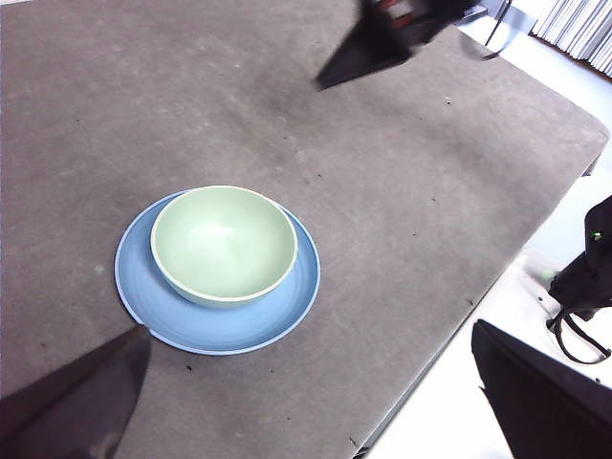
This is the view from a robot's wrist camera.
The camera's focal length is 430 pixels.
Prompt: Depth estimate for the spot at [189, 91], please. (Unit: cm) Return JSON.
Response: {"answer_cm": 63.0}

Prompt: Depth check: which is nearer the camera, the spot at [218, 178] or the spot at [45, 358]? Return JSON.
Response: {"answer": "spot at [45, 358]"}

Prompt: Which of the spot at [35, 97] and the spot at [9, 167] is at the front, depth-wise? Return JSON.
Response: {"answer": "spot at [9, 167]"}

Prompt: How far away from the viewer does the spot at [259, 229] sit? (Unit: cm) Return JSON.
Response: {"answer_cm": 47.7}

